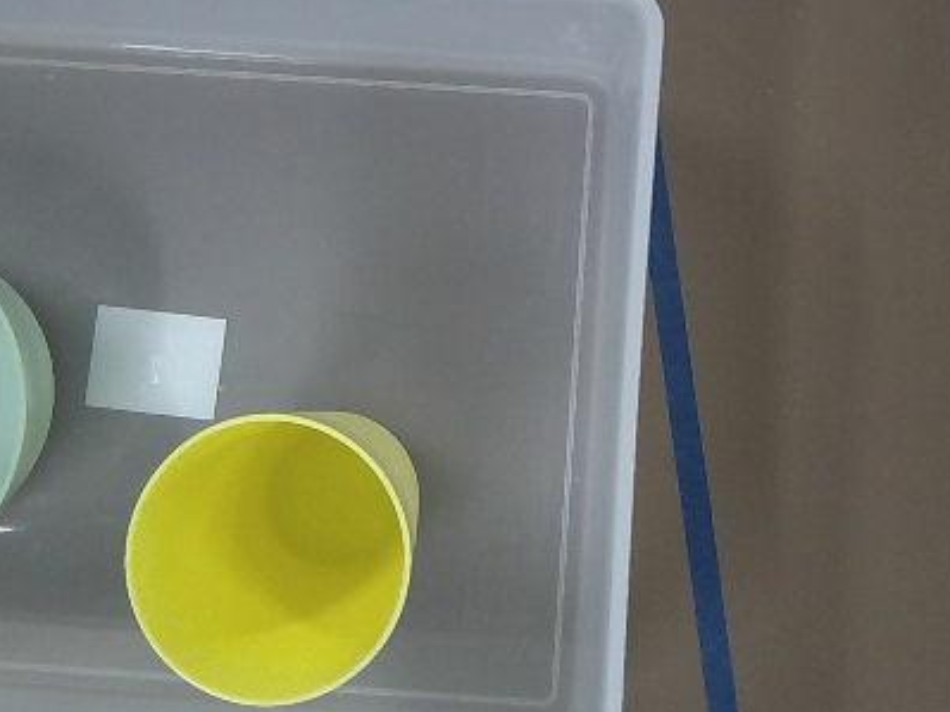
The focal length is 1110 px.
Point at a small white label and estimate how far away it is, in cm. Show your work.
Location: (153, 363)
Endpoints: (93, 355), (218, 369)
Size in the image = sqrt((218 - 93)^2 + (369 - 355)^2) = 126 px
Actual size ≈ 4.4 cm
Distance = focal length * actual size / size in the image = 1110 * 4.4 / 126 = 38.8 cm
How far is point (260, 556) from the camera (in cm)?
36.0
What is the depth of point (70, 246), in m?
0.39
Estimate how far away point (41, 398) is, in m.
0.37
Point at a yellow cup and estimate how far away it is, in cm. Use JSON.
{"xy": [270, 541], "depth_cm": 36.8}
